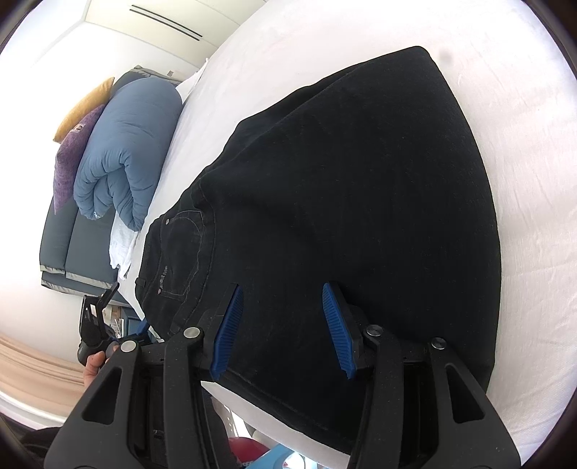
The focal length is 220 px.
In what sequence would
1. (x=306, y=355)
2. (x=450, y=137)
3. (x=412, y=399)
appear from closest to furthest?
(x=412, y=399) < (x=450, y=137) < (x=306, y=355)

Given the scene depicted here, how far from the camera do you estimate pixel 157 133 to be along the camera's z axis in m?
0.671

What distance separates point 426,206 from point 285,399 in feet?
0.450

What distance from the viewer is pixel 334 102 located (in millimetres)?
135

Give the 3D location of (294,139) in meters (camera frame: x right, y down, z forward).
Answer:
(0.008, -0.072, 0.158)

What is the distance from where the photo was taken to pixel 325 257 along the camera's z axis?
0.126 metres

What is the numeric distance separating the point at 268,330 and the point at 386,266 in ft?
0.292

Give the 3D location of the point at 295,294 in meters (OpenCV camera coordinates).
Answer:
(0.007, 0.037, 0.136)

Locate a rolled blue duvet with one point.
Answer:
(126, 159)

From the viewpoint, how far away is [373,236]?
0.106m

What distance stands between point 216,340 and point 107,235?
1.639m

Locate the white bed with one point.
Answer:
[522,107]

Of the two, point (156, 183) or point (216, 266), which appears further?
point (156, 183)

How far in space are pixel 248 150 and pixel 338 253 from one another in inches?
5.20

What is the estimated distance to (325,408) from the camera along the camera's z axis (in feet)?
0.310

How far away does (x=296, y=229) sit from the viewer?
14.5cm

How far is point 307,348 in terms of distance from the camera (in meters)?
0.119

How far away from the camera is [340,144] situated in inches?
5.11

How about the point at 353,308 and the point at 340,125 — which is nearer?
the point at 353,308
